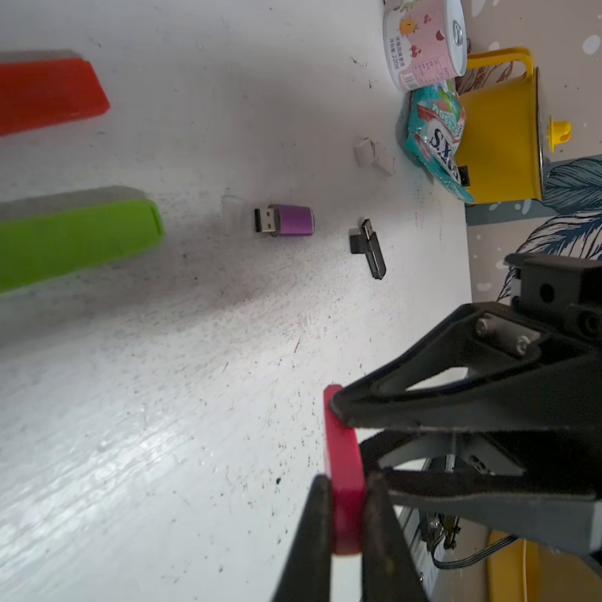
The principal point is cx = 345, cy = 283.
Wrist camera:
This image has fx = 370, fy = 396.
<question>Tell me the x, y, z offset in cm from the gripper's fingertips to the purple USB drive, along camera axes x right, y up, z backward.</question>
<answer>[-3.7, 8.2, -11.3]</answer>
